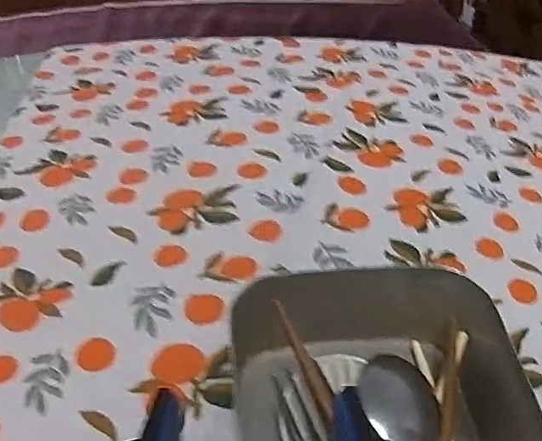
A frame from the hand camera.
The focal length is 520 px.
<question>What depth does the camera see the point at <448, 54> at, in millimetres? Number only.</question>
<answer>626</answer>
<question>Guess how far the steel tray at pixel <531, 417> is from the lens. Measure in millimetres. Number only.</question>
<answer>186</answer>
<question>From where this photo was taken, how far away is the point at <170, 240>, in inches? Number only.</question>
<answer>12.9</answer>
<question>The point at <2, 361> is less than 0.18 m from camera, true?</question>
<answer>Nope</answer>
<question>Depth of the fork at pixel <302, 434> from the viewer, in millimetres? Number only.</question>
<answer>209</answer>
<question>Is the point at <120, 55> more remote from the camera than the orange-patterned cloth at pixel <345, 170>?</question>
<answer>Yep</answer>
